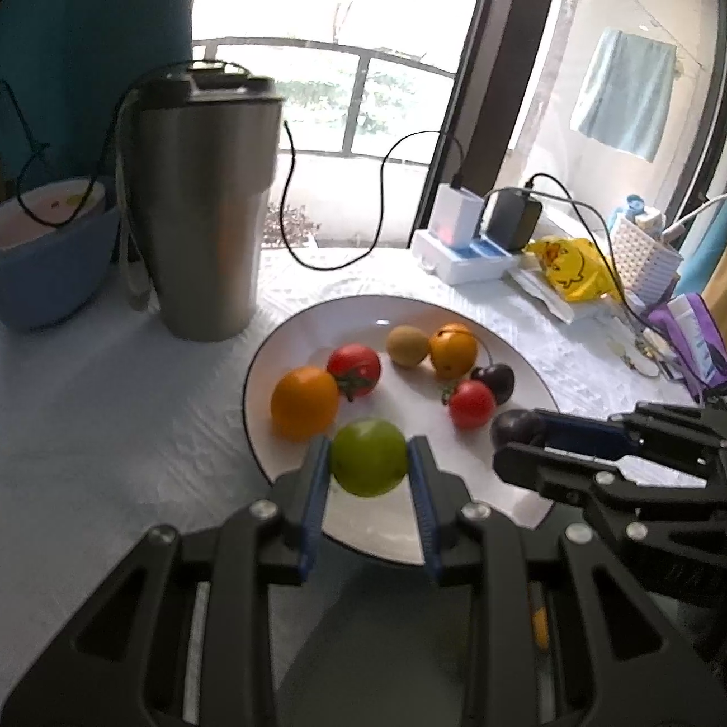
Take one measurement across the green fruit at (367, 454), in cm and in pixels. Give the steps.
Actual size ≈ 2.8 cm
Edge pixels: (364, 419), (372, 497)
Apparent size = sqrt((372 - 364)^2 + (497 - 419)^2) = 78 px
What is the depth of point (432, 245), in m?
0.329
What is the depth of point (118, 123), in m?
0.108
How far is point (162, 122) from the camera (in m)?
0.106
